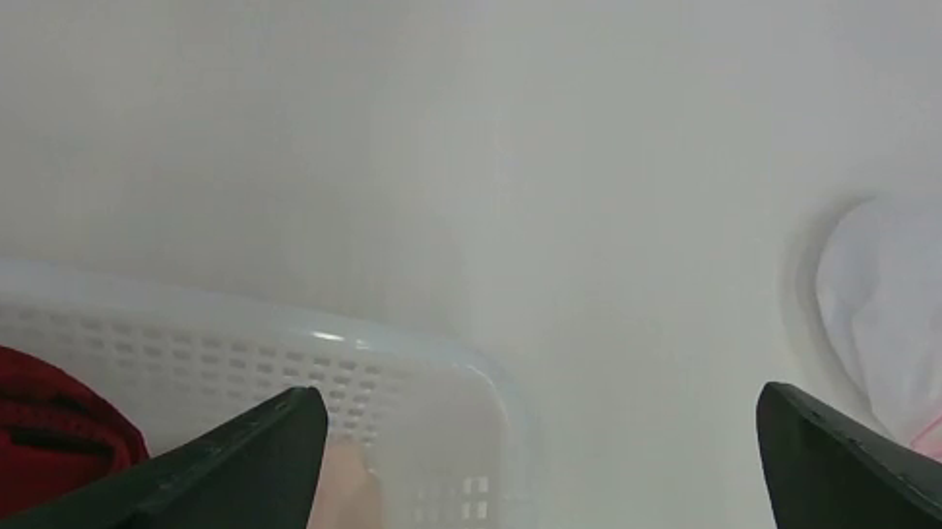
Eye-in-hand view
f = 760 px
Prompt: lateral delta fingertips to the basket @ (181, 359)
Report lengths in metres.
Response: left: 0.139

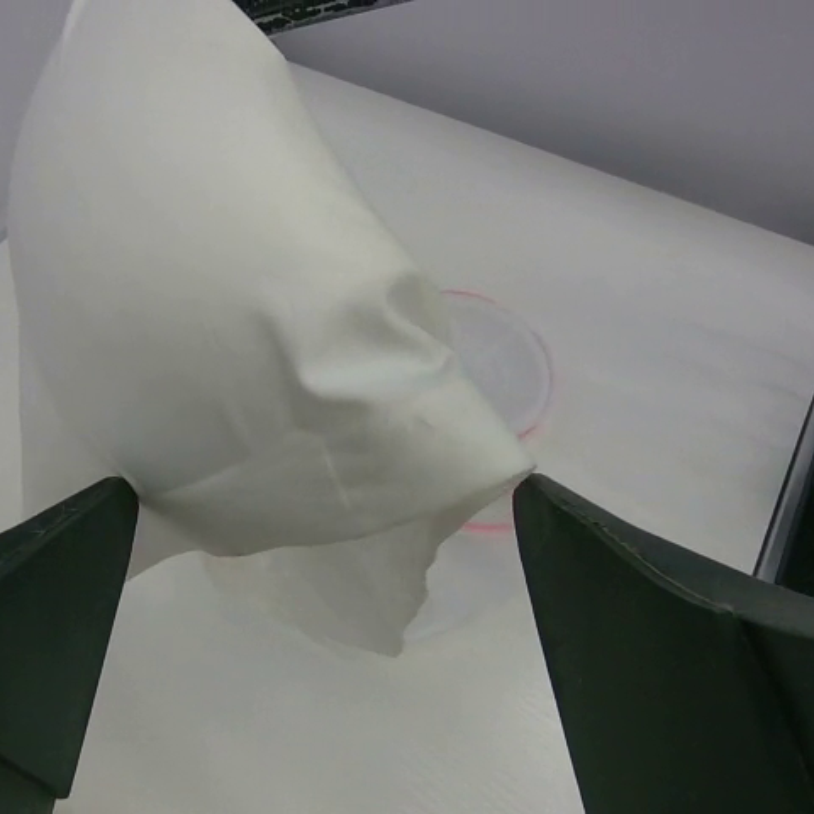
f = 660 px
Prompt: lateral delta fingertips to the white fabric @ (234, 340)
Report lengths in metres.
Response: left: 0.016

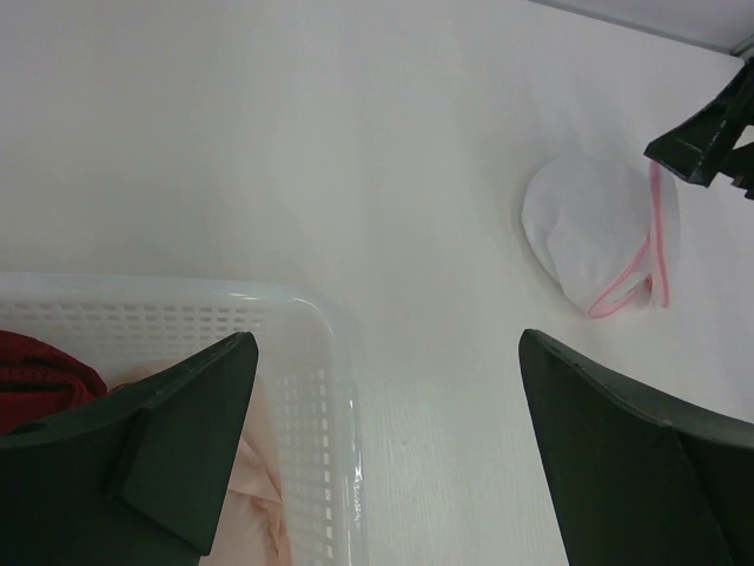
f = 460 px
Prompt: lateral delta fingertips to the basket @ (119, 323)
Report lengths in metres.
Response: left: 0.161

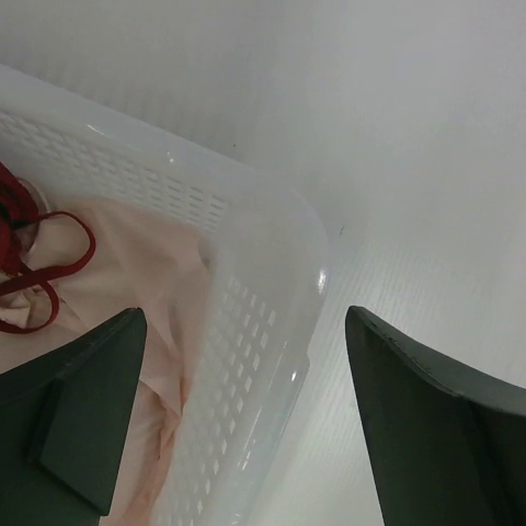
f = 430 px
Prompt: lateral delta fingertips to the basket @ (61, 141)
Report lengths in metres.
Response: left: 0.079

